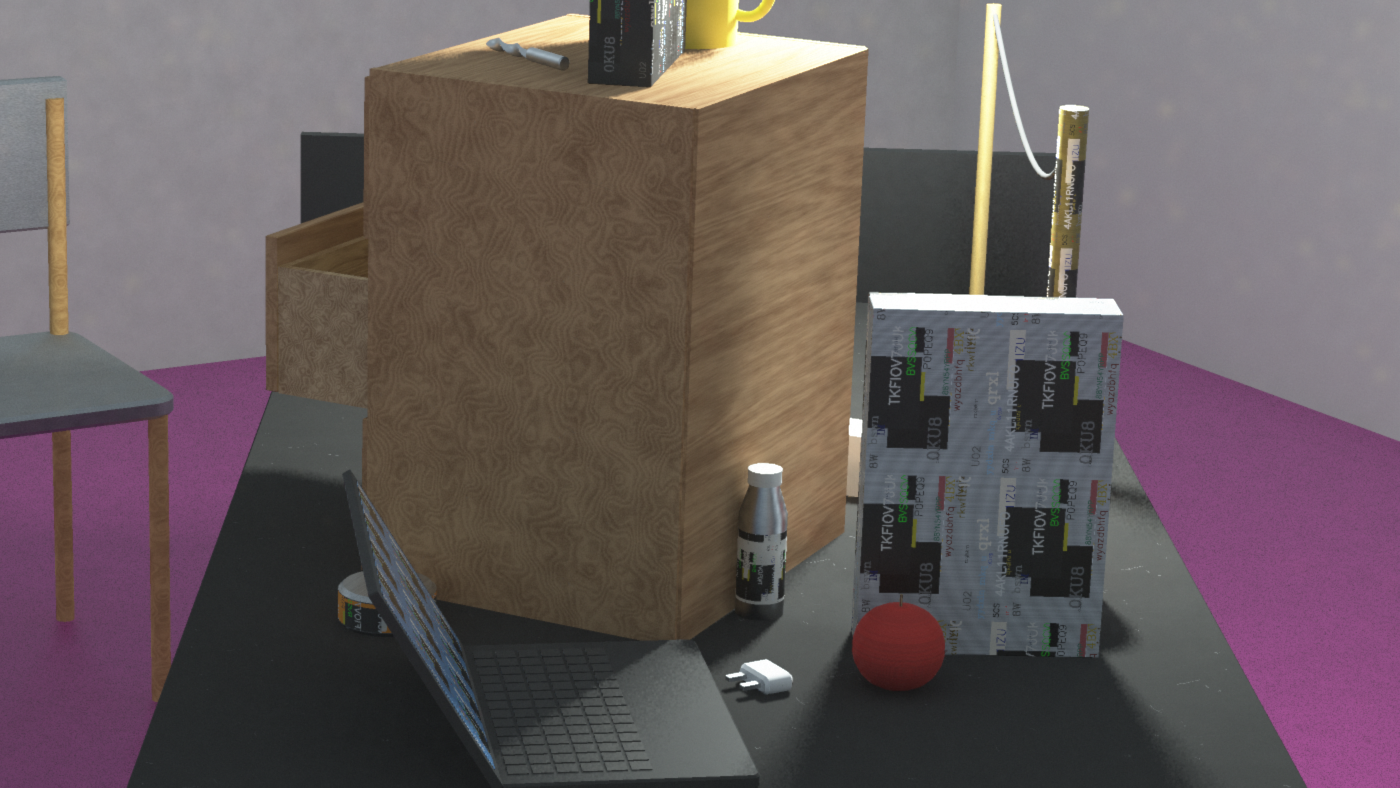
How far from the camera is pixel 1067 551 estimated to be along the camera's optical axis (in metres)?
2.675

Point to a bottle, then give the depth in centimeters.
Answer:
[761,546], 274.4 centimeters

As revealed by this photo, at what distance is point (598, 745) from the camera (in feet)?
8.006

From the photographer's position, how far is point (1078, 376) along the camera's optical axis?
8.636 ft

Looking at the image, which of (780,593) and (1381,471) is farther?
(1381,471)

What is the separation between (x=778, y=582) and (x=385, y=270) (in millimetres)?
439

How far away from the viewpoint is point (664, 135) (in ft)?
8.467

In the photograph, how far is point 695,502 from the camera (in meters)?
2.678

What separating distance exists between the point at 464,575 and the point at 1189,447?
342.3 centimetres

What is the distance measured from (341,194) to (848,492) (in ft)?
3.203

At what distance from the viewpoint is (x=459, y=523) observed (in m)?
2.758

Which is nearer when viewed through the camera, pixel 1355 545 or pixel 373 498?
pixel 373 498

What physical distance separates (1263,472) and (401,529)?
3.338 m

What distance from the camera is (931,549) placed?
2.671m

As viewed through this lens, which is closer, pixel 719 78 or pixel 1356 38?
pixel 719 78

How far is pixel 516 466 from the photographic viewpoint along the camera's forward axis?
2.718m

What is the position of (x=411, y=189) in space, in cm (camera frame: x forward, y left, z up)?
(269.8, 24.8, 17.6)

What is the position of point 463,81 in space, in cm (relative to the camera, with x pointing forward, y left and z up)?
(265.1, 20.0, 26.4)
